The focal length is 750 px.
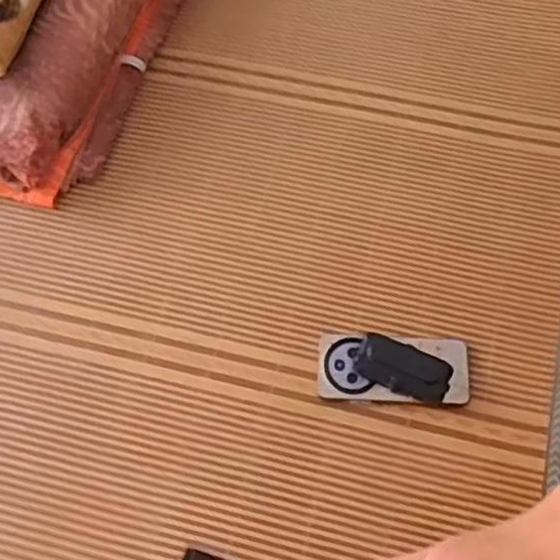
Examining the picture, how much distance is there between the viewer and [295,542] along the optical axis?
0.866 metres

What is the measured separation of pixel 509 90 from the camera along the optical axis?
1074 mm

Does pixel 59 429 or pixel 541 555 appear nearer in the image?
pixel 541 555

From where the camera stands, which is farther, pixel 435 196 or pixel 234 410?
pixel 435 196

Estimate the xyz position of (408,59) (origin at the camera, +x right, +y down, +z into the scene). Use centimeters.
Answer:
(19.5, -33.3, 110.9)

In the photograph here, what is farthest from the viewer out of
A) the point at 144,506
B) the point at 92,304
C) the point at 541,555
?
the point at 92,304

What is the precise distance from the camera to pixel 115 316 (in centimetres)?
94.1

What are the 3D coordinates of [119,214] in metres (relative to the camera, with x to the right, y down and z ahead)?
(-0.220, -0.091, 1.031)

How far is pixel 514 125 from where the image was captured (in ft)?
3.426

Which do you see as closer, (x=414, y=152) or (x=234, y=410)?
(x=234, y=410)

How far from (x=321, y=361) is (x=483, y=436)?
20.3 cm

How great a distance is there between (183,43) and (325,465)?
679 mm

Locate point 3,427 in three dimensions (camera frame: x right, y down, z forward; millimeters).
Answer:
(-323, 172, 895)

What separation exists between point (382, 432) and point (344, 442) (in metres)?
0.044

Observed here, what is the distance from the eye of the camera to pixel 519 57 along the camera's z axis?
1104 millimetres

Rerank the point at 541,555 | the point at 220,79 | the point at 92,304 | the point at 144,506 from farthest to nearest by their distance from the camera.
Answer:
the point at 220,79 → the point at 92,304 → the point at 144,506 → the point at 541,555

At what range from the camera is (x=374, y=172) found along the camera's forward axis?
1.037m

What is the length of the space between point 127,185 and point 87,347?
24.8 cm

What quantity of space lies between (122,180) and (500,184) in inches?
20.53

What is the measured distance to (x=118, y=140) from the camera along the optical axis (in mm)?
1056

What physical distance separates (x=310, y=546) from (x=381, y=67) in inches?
26.63

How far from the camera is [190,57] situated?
1.144 metres

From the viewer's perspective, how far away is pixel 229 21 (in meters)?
1.177
